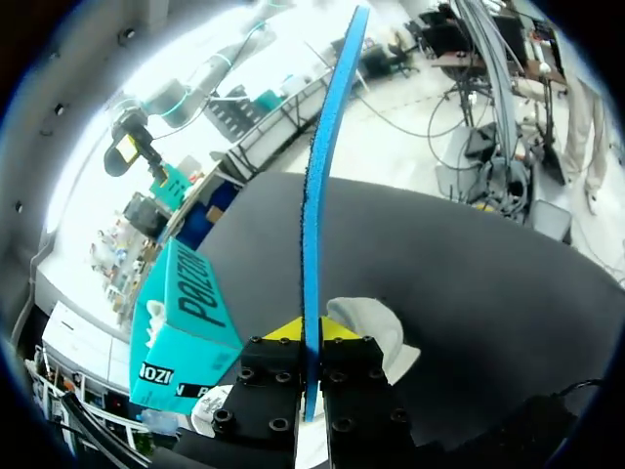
Prompt: closer to camera: the surface at <168, 218> or the surface at <166, 366>?
Response: surface at <166, 366>

Prompt: How distant is the surface at <168, 218> from the surface at <189, 149>, in centimetres?
Response: 103.8

Prompt: Are the camera and the surface at <469, 354> separated by more than 7cm? (Y/N)
Response: Y

